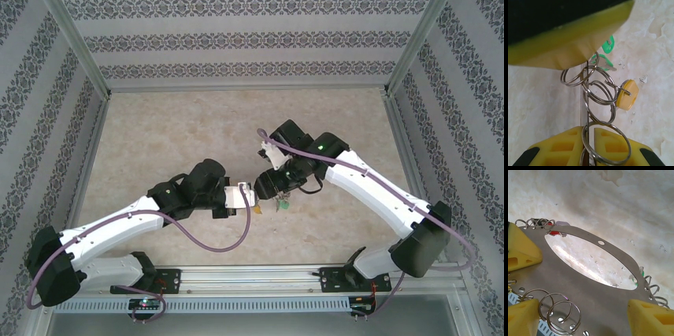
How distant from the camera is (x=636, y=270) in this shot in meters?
0.162

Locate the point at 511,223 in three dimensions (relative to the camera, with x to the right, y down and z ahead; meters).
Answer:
(-0.070, -0.026, 0.116)

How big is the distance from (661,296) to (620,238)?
0.131m

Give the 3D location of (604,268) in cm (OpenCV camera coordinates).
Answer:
(2.8, 3.2, 28.1)

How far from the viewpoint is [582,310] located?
0.106m

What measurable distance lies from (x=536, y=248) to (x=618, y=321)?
0.097 meters

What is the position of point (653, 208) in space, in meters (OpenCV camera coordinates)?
(0.108, -0.076, 0.240)

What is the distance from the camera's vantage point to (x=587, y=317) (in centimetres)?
10.3

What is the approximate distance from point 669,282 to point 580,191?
0.243 meters

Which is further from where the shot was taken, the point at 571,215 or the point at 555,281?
the point at 571,215

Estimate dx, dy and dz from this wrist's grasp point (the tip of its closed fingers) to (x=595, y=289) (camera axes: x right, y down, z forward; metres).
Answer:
(0.008, -0.004, 0.029)

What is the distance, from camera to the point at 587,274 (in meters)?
0.294

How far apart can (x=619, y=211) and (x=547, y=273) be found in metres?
0.191

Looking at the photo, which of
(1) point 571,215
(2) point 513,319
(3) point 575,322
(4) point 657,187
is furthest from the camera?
(1) point 571,215

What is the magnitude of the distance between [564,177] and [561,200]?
4.5 cm

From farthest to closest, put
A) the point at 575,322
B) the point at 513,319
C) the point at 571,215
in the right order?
the point at 571,215
the point at 575,322
the point at 513,319

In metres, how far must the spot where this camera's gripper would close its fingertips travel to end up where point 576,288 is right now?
0.026

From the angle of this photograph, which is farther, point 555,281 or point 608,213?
point 608,213

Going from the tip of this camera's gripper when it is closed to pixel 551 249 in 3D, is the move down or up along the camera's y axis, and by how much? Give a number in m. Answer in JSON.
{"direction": "up", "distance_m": 0.040}

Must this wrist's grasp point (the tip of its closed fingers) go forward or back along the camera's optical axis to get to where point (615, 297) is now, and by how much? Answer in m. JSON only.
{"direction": "forward", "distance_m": 0.031}

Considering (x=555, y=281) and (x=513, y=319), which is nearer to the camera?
(x=513, y=319)

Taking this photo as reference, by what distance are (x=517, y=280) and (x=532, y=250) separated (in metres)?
0.029

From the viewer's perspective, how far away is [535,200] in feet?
1.009

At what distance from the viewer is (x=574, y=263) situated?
0.982 ft

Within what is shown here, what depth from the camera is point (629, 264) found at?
16.7 cm

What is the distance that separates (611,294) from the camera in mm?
124

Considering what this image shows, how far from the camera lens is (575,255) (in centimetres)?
29.6
